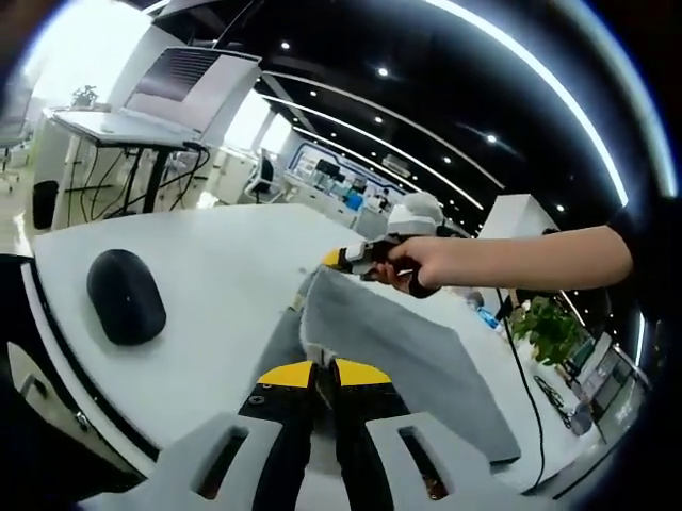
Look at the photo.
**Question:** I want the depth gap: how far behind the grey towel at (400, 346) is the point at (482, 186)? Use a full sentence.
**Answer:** Measured from the camera, the point at (482, 186) sits behind the grey towel at (400, 346) by 384.9 cm.

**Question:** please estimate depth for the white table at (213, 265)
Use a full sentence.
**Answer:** The scene depth at the white table at (213, 265) is 25.9 cm.

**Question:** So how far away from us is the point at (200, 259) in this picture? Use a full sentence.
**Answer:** From the lens, the point at (200, 259) is about 25.4 cm away.

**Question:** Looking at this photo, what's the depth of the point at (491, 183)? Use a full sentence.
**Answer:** The point at (491, 183) appears at a camera distance of 372.3 cm.

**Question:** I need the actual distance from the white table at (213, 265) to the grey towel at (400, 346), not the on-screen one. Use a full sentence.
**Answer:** In the real scene, the white table at (213, 265) and the grey towel at (400, 346) are separated by 27.6 cm, point to point.

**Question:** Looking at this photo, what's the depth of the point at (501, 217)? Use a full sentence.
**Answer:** The camera sees the point at (501, 217) at a depth of 323.9 cm.

